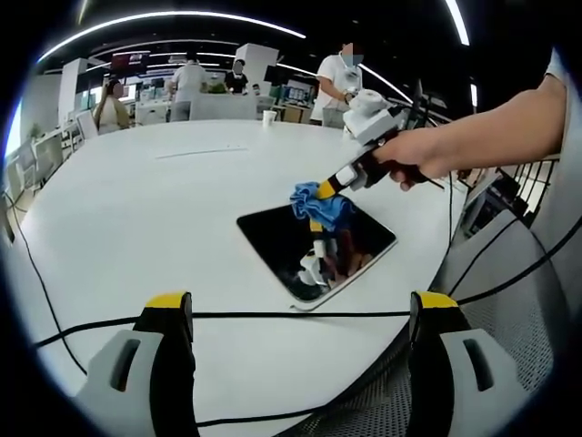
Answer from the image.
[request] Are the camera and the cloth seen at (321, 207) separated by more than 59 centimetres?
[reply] No.
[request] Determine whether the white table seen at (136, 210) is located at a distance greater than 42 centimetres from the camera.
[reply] No.
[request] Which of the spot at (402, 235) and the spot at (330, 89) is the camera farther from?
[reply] I think the spot at (330, 89).
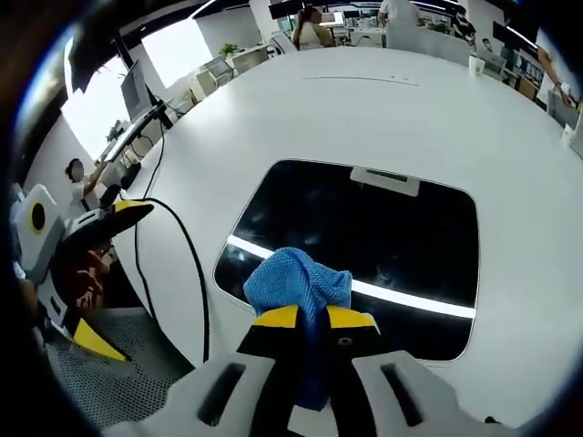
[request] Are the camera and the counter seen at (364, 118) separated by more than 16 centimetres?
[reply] Yes.
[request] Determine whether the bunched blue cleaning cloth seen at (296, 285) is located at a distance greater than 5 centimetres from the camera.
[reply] Yes.
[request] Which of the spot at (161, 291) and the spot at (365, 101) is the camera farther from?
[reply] I think the spot at (365, 101).
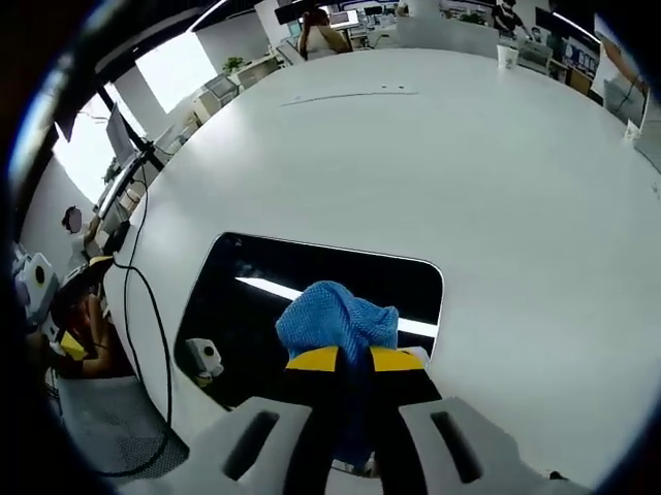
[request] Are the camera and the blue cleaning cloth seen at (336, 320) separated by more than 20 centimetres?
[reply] No.
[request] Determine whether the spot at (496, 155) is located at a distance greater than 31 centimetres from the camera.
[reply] No.
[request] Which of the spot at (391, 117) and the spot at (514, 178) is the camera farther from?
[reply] I think the spot at (391, 117).
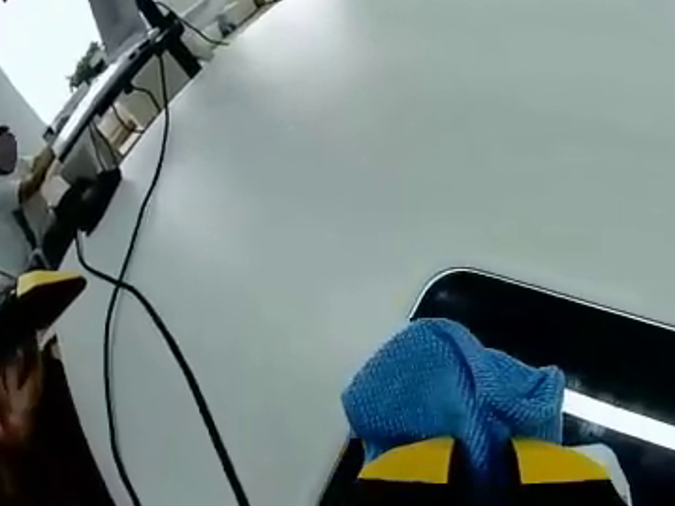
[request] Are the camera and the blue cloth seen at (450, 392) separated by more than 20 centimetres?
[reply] No.
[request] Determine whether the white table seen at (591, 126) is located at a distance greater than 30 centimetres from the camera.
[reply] No.
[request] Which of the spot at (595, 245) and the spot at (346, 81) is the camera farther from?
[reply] I think the spot at (346, 81).
